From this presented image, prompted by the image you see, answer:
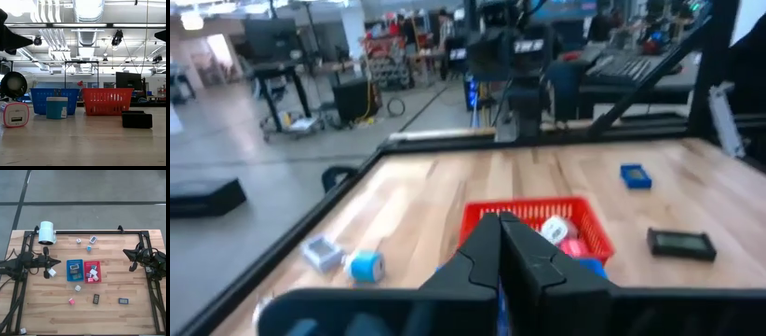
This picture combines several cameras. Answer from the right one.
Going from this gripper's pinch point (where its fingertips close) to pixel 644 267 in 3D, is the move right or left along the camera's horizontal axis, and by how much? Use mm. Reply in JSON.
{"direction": "right", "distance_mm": 186}

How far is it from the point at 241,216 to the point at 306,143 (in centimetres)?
167.4

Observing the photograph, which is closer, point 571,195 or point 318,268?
point 318,268

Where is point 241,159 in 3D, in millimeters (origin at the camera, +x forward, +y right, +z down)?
(3406, -2619, -122)

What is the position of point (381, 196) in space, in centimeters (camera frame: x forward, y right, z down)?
(55.8, -16.4, 4.7)

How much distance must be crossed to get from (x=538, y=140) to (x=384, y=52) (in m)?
4.707

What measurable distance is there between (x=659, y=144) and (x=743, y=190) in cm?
20.6

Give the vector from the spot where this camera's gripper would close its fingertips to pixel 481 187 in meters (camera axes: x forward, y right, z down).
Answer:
(0.441, 0.010, 0.011)

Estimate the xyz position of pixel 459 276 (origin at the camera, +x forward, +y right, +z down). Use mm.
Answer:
(61, -2, 21)

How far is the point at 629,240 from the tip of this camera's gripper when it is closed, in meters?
0.339

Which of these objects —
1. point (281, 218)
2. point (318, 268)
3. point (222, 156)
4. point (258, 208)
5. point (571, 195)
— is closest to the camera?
point (318, 268)

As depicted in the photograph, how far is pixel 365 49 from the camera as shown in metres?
4.735

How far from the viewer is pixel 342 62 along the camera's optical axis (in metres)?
4.727

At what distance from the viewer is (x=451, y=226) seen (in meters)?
0.448

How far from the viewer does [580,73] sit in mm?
928

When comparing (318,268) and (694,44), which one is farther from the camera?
(694,44)

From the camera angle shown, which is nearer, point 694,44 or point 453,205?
point 453,205

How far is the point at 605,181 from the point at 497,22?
326mm

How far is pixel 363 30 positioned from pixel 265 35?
1.532m

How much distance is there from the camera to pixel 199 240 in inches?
79.39

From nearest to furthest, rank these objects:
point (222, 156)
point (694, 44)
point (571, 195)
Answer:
1. point (571, 195)
2. point (694, 44)
3. point (222, 156)

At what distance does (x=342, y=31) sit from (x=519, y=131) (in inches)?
191.44

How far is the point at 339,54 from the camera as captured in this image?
184.79 inches

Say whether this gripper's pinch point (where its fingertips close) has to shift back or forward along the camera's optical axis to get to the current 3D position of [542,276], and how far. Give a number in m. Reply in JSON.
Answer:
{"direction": "back", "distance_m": 0.047}

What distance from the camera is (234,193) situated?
2428mm

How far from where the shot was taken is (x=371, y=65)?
4.821m

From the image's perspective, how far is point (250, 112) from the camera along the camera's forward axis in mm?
5055
